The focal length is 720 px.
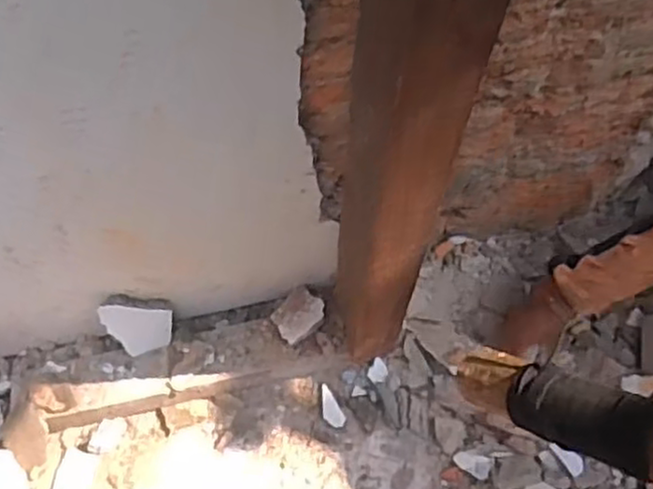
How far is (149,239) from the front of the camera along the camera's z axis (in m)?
1.033

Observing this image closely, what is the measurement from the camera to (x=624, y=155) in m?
1.146

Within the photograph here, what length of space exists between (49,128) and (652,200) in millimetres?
1129

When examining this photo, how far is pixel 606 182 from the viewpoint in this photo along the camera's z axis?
4.028ft

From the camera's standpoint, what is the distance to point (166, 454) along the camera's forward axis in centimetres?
125.9

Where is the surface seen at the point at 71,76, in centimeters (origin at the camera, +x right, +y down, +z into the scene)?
(-25.4, -16.7, 71.1)

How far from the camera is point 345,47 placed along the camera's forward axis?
0.777 meters

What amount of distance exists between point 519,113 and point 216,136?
0.425 m

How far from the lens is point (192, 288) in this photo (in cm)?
120.0

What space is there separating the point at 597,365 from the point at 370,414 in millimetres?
391

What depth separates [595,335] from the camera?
4.178ft

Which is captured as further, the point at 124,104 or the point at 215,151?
the point at 215,151

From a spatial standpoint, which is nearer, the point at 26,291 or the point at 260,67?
the point at 260,67

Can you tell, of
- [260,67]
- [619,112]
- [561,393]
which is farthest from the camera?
[619,112]

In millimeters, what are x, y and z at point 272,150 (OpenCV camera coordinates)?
(-67, -115, 884)

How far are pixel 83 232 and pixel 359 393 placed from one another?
57.4cm

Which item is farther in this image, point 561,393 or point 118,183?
point 118,183

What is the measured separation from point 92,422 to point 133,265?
32.7 cm

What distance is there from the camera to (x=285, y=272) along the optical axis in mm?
1261

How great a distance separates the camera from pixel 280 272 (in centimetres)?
124.9

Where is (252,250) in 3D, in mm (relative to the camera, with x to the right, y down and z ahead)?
(-118, 10, 1145)

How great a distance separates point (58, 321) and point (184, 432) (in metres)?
0.295

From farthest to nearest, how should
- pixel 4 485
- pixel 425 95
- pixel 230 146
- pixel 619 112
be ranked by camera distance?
pixel 4 485 > pixel 619 112 > pixel 230 146 > pixel 425 95
